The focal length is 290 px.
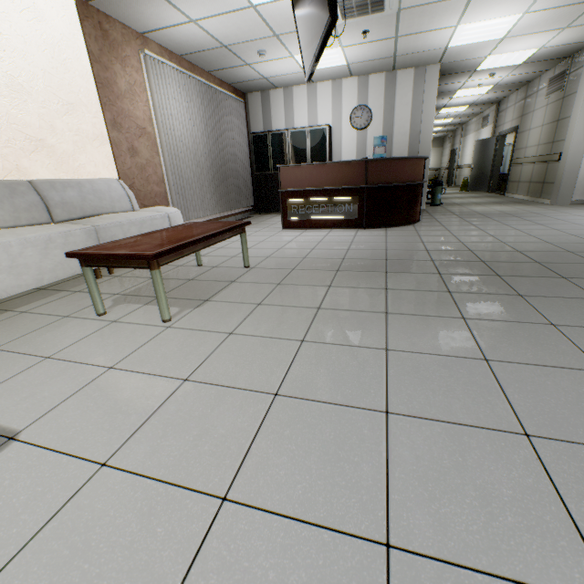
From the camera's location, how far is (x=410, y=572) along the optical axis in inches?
29.1

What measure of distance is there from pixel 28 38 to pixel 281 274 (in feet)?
12.9

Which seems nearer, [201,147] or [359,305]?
[359,305]

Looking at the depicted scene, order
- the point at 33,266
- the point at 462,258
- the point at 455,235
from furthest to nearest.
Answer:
1. the point at 455,235
2. the point at 462,258
3. the point at 33,266

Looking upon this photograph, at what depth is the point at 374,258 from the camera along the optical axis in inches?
139

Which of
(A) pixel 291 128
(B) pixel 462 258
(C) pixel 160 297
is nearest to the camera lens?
(C) pixel 160 297

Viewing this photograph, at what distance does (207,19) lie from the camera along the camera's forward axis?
445cm

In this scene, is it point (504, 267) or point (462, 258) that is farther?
point (462, 258)

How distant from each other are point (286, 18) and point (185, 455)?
236 inches

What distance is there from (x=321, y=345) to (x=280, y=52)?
6.43 meters

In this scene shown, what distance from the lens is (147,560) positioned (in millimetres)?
794

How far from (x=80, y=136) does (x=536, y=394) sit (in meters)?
5.36

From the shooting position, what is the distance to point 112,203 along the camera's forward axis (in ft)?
13.5

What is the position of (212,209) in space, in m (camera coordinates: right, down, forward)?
(-1.86, -1.93, 6.82)

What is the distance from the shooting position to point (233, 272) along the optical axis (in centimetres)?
332

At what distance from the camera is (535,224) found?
5035 mm

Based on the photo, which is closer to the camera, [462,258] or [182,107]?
[462,258]

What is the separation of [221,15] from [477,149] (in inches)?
473

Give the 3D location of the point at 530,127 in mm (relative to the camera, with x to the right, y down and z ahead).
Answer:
(7106, -4905, 8695)

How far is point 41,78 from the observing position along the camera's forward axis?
11.3 feet

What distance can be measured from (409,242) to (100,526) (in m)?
4.32

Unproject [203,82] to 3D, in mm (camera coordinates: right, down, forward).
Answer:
(-1883, -4432, 6180)

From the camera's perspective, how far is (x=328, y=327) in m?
1.98
